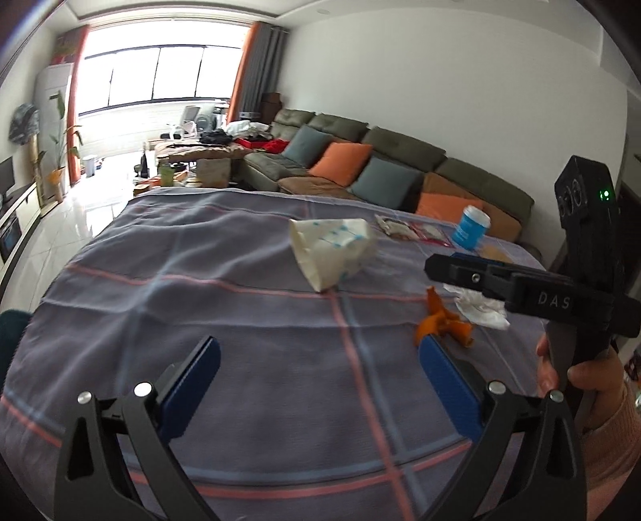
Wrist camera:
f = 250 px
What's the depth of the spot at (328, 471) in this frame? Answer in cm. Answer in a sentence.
The camera is separated from the spot at (328, 471) by 9.7 cm.

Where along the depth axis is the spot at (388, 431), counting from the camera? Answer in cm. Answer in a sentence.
The camera is separated from the spot at (388, 431) by 12.3 cm.

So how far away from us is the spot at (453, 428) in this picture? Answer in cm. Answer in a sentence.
The camera is separated from the spot at (453, 428) by 12.6 cm.

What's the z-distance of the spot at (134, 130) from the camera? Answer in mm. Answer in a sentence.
Relative to the camera, the spot at (134, 130) sits at a depth of 2760 mm.

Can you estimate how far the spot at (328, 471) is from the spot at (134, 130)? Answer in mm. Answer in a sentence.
A straight line from the spot at (134, 130) to the spot at (328, 471) would be 4809 mm long.

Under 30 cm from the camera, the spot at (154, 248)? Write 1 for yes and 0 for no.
1

